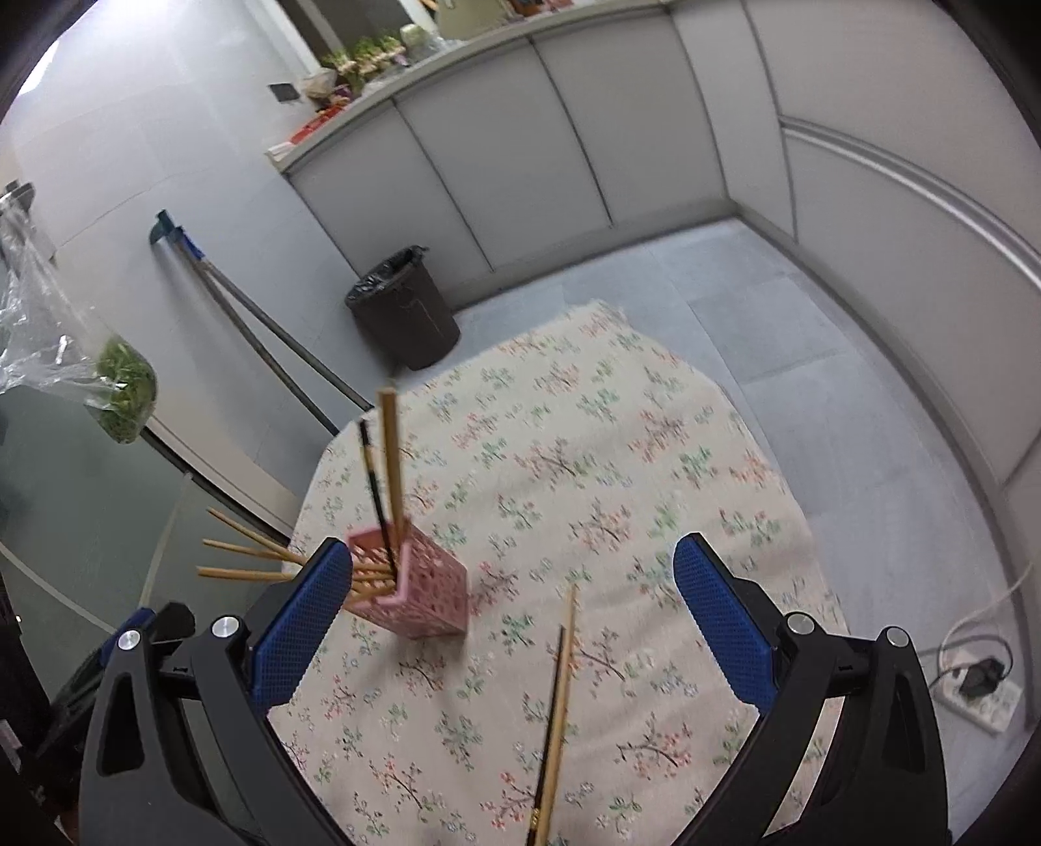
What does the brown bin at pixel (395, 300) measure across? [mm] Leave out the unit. 229
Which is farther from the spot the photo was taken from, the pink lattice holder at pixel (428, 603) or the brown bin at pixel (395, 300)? brown bin
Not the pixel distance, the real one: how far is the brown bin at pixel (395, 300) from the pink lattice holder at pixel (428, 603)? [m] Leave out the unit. 0.905
